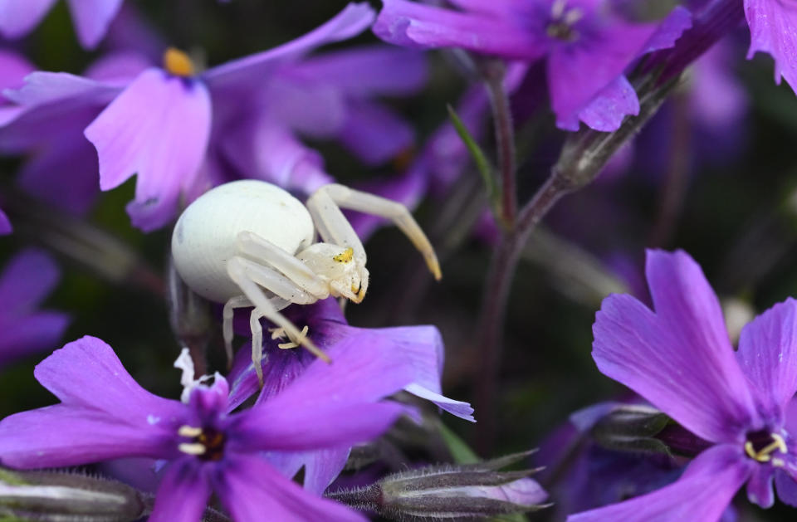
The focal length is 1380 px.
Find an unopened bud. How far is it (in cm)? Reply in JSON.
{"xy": [451, 493], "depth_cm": 6.3}
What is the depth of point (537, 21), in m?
0.075
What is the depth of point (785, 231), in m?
0.090
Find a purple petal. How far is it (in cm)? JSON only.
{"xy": [676, 350], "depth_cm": 6.2}
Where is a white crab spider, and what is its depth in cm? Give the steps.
Location: (279, 251)
Opposite edges: (174, 261), (423, 236)
Size in the image = sqrt((423 - 174)**2 + (261 - 236)**2) = 250 px
True size ~ 1.2 cm
Depth = focal length * true size / size in the image = 1380 * 1.2 / 250 = 6.6 cm
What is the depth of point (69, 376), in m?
0.059
